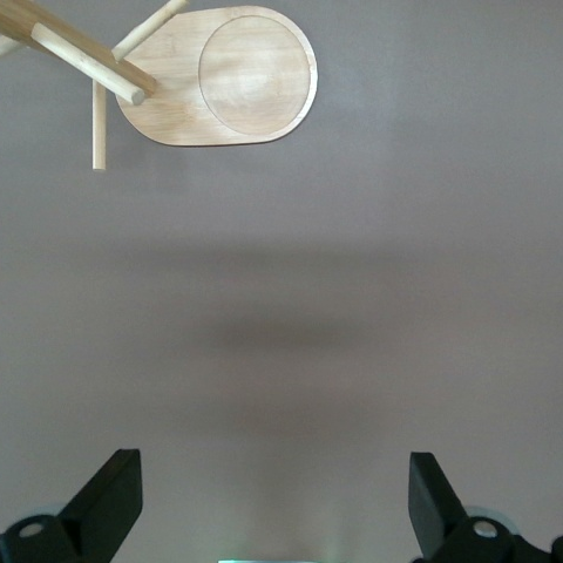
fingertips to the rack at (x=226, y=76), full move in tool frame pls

Left 7.5 centimetres, up 25.8 centimetres and forward 34.4 centimetres

